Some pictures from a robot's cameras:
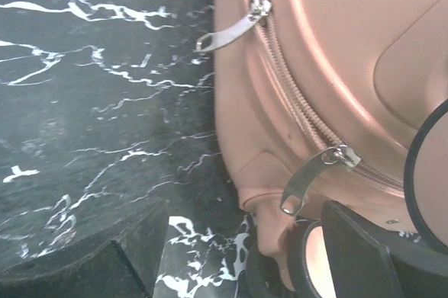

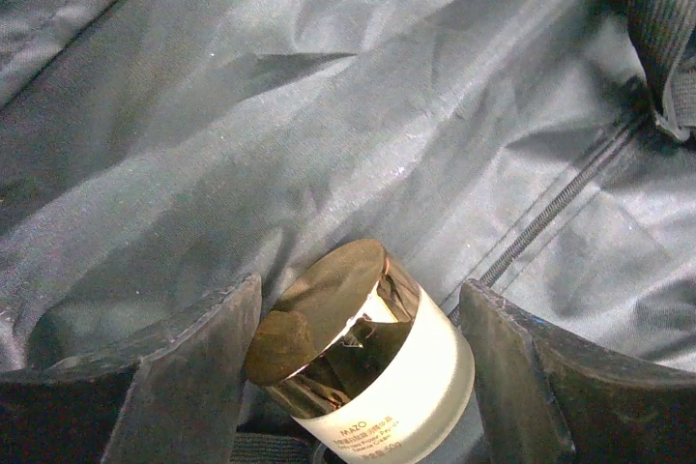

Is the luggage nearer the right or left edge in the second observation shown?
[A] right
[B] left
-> A
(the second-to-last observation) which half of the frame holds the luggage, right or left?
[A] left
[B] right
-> B
